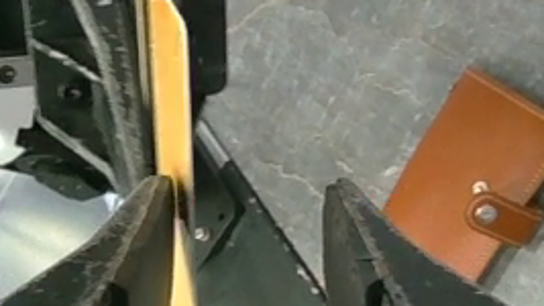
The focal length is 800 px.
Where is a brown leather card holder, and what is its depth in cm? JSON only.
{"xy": [490, 151], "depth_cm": 41.8}
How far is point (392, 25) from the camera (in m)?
0.520
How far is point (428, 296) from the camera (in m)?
0.089
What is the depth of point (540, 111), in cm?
40.3
